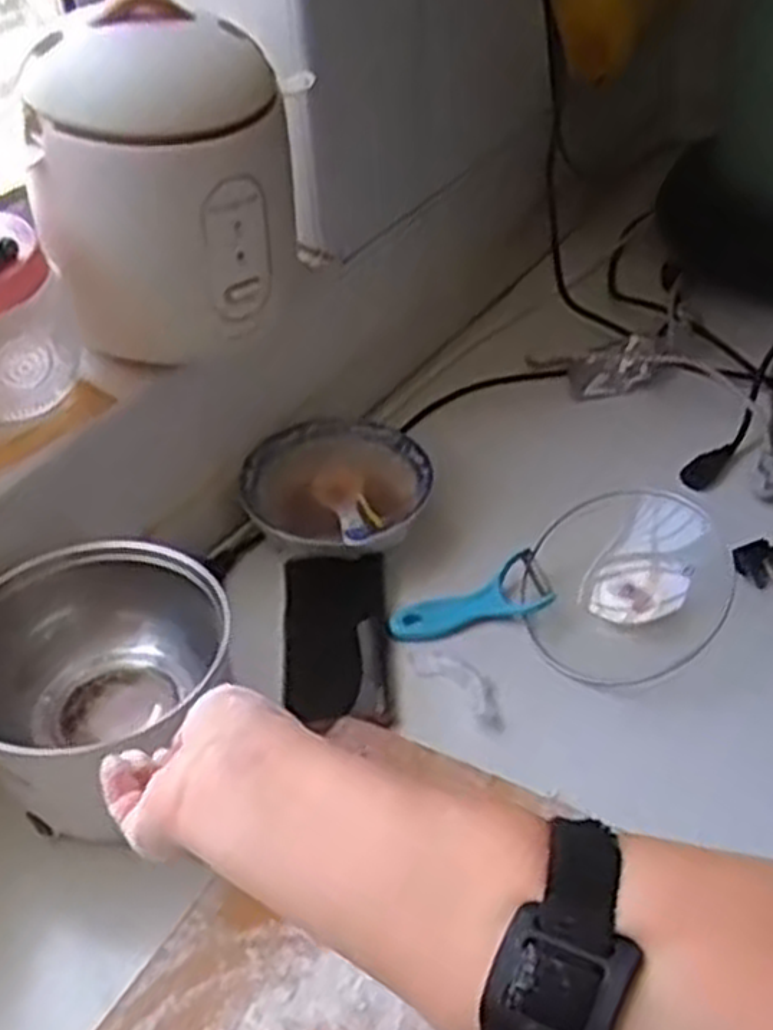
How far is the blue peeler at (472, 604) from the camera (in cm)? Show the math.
Endpoints: (393, 639), (536, 573)
Real span ≈ 12.1 cm
Apparent span = √((536 - 393)² + (639 - 573)²) = 157 px
Focal length ≈ 1080 px
Depth = focal length × real span / apparent span = 1080 × 12.1 / 157 = 83.2 cm
